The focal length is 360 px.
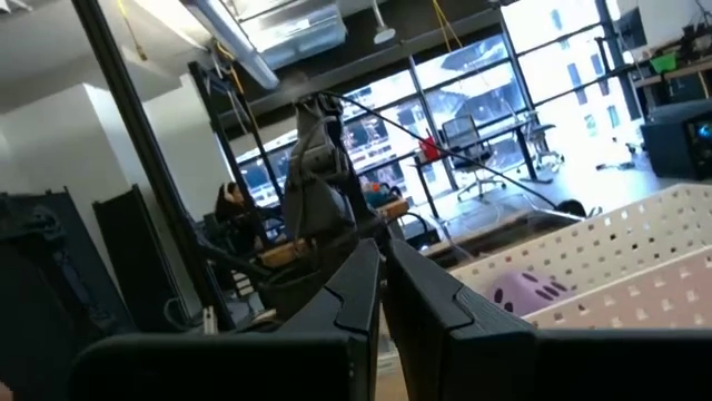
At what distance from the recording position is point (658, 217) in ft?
1.329

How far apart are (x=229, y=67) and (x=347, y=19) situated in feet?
4.800

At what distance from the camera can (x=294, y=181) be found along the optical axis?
40.4 cm

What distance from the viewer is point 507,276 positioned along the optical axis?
37.8cm

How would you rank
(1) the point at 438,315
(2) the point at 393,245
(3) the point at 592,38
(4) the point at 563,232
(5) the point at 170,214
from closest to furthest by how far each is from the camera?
1. (1) the point at 438,315
2. (2) the point at 393,245
3. (4) the point at 563,232
4. (5) the point at 170,214
5. (3) the point at 592,38

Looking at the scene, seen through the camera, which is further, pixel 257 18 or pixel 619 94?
pixel 619 94

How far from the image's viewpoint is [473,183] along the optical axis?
411.2 cm

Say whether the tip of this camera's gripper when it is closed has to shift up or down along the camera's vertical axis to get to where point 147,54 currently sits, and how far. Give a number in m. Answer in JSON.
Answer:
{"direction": "up", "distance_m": 1.343}

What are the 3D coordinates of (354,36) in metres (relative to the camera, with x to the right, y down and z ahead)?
(-0.012, -1.899, 4.209)

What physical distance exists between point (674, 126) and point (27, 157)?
539.8cm

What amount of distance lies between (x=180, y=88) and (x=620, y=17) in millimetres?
4473

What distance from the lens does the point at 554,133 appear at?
4136 mm

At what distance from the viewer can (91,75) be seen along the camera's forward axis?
319.0 centimetres

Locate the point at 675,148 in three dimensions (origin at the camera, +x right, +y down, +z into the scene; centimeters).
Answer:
(258.9, -41.2, 290.2)

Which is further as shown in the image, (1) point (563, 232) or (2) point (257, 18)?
(2) point (257, 18)

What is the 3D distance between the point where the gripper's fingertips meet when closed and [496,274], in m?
0.343

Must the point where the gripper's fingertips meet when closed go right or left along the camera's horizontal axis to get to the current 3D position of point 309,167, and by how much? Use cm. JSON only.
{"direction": "left", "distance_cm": 6.8}

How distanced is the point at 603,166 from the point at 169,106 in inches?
176.13

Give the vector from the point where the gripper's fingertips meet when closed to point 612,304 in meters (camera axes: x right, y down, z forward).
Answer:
(0.182, 0.060, 0.160)

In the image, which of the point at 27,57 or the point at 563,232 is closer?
the point at 563,232

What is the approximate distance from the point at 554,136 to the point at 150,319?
4.575 m

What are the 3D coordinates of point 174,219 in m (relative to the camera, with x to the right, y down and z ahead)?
(-0.358, 0.040, 0.715)

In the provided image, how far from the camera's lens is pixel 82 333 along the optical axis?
0.787m

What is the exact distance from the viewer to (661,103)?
338.0cm

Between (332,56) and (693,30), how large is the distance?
10.853ft

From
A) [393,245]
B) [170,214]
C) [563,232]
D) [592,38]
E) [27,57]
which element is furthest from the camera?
[592,38]

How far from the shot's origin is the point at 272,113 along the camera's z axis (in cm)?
429.7
